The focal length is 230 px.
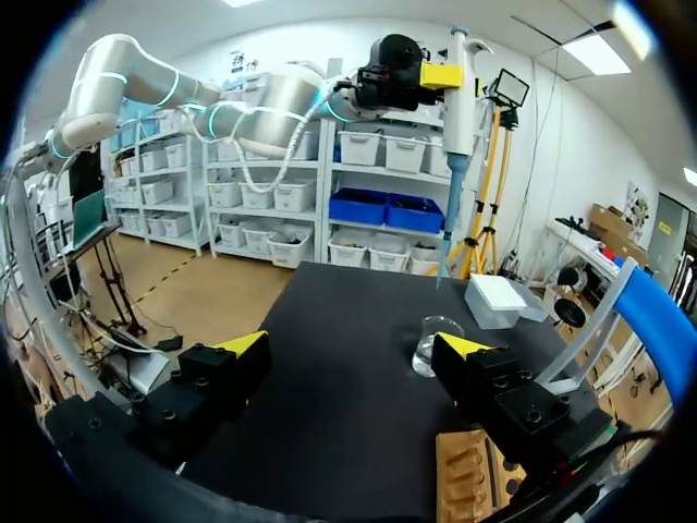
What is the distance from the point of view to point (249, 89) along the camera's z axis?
1.387 m

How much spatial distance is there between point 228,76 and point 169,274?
2.248 metres

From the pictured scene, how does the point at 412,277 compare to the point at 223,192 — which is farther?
the point at 223,192

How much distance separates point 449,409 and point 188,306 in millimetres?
1797

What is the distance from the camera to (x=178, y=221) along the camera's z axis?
210.4cm

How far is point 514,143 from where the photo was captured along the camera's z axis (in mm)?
1698

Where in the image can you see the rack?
(467, 490)

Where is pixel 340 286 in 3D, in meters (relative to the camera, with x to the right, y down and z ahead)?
(-0.030, 0.075, 0.538)

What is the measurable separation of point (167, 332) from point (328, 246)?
143.6 centimetres

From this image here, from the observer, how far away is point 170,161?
1.700 metres

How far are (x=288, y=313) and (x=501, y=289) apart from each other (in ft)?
1.533

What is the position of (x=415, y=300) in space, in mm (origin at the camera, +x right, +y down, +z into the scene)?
(143, 105, 506)

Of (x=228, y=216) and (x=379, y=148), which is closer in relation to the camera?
(x=379, y=148)

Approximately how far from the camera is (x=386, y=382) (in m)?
0.305

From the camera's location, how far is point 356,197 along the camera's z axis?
6.649 feet

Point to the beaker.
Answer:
[424, 361]

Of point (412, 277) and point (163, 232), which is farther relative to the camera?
point (163, 232)

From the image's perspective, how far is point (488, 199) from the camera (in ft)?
6.407

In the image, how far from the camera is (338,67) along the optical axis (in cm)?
125.2
